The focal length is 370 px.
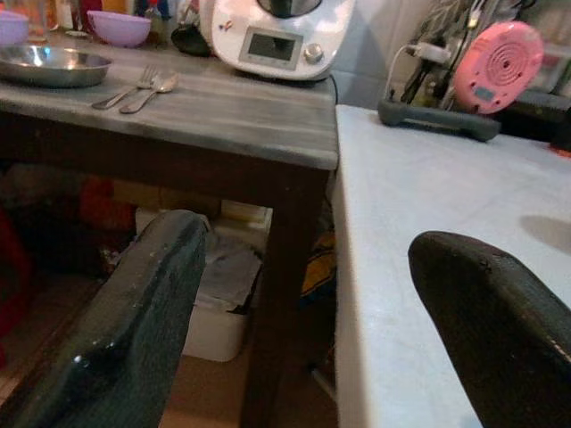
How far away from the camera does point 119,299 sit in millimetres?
61

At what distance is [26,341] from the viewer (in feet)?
3.006

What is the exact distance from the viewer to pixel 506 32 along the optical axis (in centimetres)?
60.0

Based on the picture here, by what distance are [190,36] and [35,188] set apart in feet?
2.176

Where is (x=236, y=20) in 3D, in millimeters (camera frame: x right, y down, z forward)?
(-111, -405, 757)

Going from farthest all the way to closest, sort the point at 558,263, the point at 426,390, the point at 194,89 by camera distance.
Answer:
the point at 194,89 > the point at 558,263 > the point at 426,390

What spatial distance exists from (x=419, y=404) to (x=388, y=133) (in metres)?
0.470

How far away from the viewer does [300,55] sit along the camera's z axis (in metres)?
0.734

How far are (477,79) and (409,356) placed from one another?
611 mm

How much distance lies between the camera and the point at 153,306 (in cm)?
6.4

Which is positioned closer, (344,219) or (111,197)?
(344,219)

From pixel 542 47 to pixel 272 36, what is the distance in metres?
0.495

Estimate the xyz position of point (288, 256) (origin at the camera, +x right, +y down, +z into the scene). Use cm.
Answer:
(-0.1, 6.2, 50.3)

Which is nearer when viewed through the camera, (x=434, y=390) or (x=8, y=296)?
(x=434, y=390)

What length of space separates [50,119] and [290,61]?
0.467 meters

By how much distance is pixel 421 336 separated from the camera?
0.605ft

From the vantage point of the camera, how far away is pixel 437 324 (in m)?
0.091

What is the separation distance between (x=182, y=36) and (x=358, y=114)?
1.766 feet

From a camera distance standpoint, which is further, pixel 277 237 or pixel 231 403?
pixel 231 403

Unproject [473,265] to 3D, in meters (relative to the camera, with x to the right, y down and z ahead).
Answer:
(0.039, 0.012, 0.077)

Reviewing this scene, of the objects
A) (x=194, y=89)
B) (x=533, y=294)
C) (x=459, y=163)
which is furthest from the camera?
(x=194, y=89)

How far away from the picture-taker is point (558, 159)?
59.9 cm

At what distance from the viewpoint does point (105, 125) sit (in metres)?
0.414
